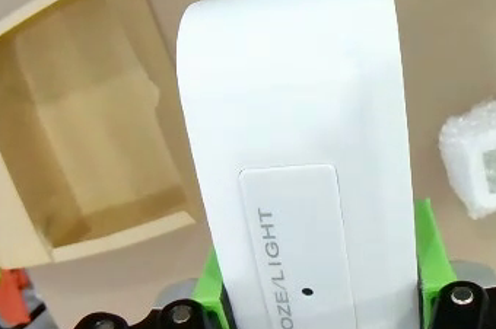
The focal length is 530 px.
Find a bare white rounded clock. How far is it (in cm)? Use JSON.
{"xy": [288, 109], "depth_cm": 10.3}
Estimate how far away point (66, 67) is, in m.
0.535
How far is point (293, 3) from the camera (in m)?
0.102
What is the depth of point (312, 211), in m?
0.108
